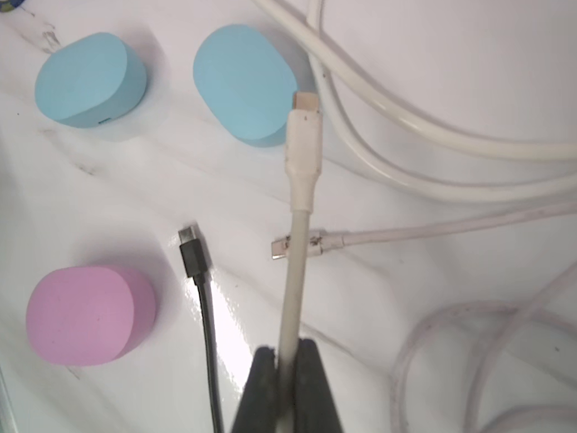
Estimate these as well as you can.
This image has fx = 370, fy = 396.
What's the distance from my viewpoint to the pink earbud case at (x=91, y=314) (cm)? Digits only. 17.1
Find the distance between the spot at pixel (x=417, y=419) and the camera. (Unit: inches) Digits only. 6.4
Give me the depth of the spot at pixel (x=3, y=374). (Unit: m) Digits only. 0.207
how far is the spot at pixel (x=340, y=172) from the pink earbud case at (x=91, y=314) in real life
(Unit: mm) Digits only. 128
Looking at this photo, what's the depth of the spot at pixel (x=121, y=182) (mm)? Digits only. 200
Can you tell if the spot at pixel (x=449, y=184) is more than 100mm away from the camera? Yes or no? yes
